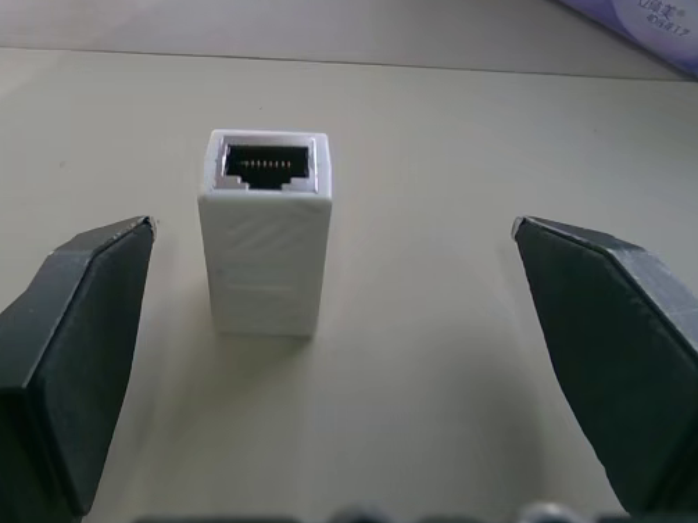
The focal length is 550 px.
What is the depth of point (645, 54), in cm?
19.9
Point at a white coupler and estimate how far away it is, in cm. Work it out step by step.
Position in the image: (265, 226)
Edges: (201, 229), (327, 236)
Size in the image = sqrt((327 - 201)^2 + (236 - 229)^2) = 126 px
True size: about 2.1 cm
Depth = focal length * true size / size in the image = 550 * 2.1 / 126 = 9.2 cm
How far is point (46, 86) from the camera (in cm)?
17.2
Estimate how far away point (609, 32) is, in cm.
21.1
